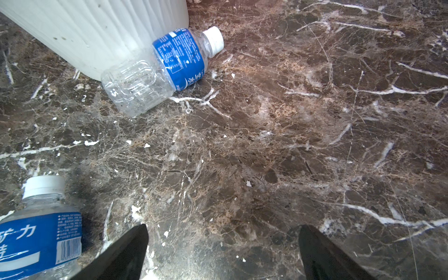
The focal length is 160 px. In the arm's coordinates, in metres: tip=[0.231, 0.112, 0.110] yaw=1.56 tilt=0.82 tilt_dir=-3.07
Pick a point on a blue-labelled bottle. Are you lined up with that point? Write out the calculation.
Blue-labelled bottle: at (41, 230)
Going straight down, the gripper lands at: (227, 219)
Error right in the image ≈ -0.174 m
Error up in the image ≈ -0.006 m
Image right, in the arm's axes = (cos(yaw), sin(yaw)) = (cos(1.56), sin(1.56)) = (0.011, 1.000)
Image up, in the arm's axes = (-sin(yaw), cos(yaw)) = (-1.000, 0.011)
Move = error right × image right + error up × image up = -0.174 × (0.011, 1.000) + (-0.006) × (-1.000, 0.011) = (0.004, -0.174) m
New position = tip + move = (0.231, 0.112) + (0.004, -0.174) = (0.235, -0.062) m
Length of the move = √(0.004² + (-0.174)²) = 0.174 m
Lined up (within 0.02 m)? 0.174 ≥ 0.02, so no
